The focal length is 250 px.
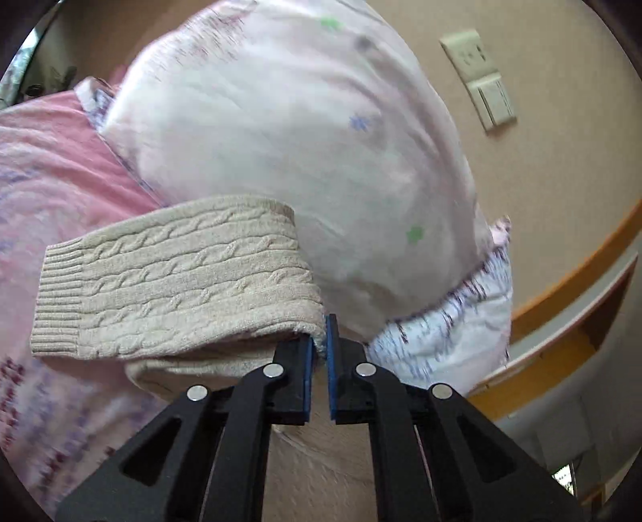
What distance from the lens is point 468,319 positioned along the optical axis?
0.40 meters

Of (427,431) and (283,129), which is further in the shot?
(283,129)

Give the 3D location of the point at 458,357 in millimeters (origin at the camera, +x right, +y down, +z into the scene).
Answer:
(273, 188, 405)

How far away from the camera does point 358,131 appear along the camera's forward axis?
0.19 m

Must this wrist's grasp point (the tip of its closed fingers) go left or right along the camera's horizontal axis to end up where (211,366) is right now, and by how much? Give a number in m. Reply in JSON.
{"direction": "left", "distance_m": 0.049}

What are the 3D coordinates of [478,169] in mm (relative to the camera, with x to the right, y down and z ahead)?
(267, -157, 330)

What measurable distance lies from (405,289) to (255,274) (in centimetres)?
23.2

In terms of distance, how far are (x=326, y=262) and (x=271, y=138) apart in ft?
0.41

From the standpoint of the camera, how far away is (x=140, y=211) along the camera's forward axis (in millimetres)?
183

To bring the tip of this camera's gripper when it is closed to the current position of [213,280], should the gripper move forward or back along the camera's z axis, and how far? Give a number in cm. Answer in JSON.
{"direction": "back", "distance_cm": 3.1}

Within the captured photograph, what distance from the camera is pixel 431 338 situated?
0.37 metres

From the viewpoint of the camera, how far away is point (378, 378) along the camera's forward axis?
6.9 centimetres

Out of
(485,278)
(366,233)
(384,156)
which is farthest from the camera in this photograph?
(485,278)

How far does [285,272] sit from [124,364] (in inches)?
3.30

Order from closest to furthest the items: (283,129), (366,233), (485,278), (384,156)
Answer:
(283,129)
(384,156)
(366,233)
(485,278)

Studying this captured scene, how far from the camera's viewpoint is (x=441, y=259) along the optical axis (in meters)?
0.28

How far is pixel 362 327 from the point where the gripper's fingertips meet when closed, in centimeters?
21.2

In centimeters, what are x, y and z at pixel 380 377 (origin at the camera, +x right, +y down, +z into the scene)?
(1.9, 3.6, 7.0)

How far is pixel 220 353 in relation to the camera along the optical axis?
0.331ft

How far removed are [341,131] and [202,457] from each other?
0.22 meters

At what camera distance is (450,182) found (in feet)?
0.76

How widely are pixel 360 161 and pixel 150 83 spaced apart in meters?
0.21

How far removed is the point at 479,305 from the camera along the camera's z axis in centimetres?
39.2

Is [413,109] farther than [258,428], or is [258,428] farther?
[413,109]

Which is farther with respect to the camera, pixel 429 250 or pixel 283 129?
pixel 429 250

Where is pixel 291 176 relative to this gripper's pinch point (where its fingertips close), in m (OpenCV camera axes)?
(-0.023, -0.105, 0.062)
